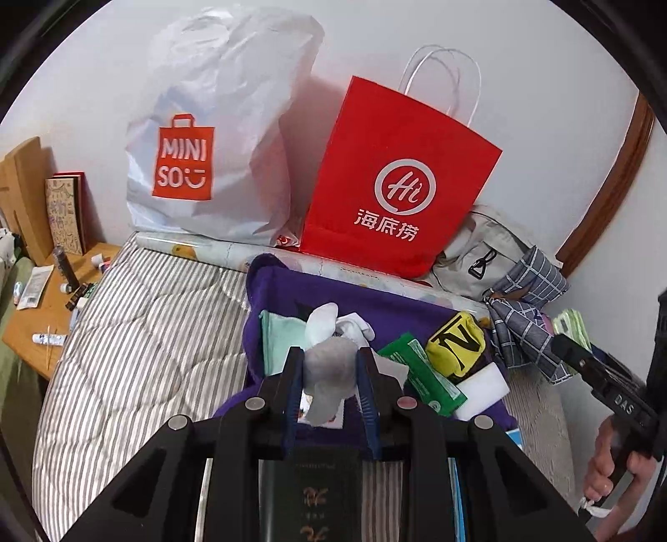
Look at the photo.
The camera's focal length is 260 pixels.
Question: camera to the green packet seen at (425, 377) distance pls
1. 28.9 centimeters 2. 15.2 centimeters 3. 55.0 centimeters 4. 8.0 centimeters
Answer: 1. 28.9 centimeters

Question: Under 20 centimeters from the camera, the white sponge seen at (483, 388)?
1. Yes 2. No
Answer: 2. No

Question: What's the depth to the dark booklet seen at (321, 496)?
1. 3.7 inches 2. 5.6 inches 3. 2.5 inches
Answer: 2. 5.6 inches

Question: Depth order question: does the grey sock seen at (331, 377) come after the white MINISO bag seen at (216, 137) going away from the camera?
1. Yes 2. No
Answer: 2. No

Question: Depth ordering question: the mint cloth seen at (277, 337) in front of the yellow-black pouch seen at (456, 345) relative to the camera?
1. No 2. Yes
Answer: 2. Yes

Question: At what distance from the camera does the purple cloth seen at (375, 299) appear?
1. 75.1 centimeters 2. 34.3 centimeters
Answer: 2. 34.3 centimeters

